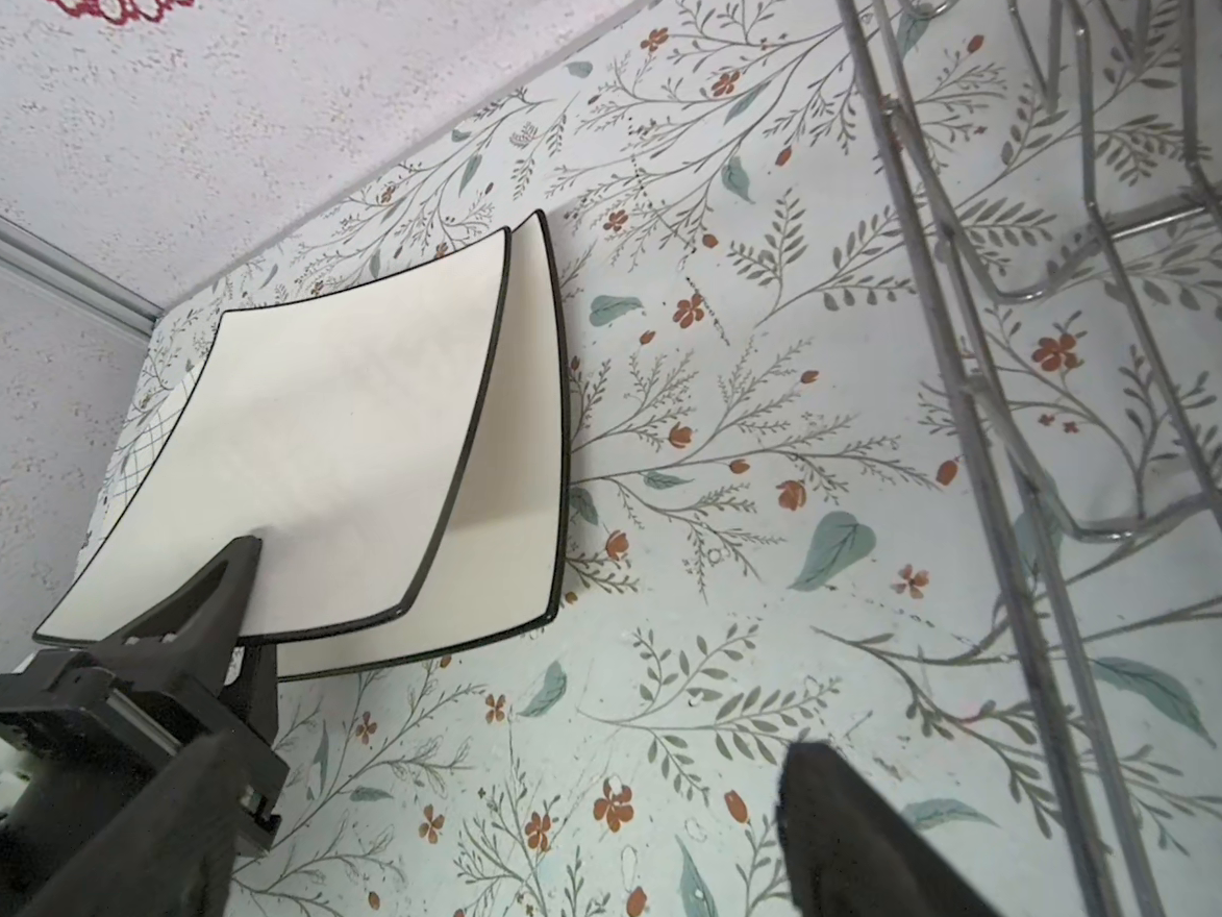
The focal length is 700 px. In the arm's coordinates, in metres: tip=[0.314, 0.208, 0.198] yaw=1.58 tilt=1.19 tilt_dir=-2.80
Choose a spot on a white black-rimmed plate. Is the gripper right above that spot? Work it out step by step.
White black-rimmed plate: pixel (510, 522)
Spot straight below the gripper: (891, 843)
Offset right in the image ≈ -0.138 m
Offset up in the image ≈ 0.133 m
Image right, in the arm's axes = (cos(yaw), sin(yaw)) = (cos(1.58), sin(1.58)) = (-0.009, 1.000)
Image up, in the arm's axes = (-sin(yaw), cos(yaw)) = (-1.000, -0.009)
Move = offset right × image right + offset up × image up = -0.138 × (-0.009, 1.000) + 0.133 × (-1.000, -0.009) = (-0.132, -0.139) m
Goal = tip + move = (0.314, 0.208) + (-0.132, -0.139) = (0.182, 0.069) m
Distance to move = √((-0.132)² + (-0.139)²) = 0.192 m
Lined up (within 0.02 m)? 0.192 ≥ 0.02, so no
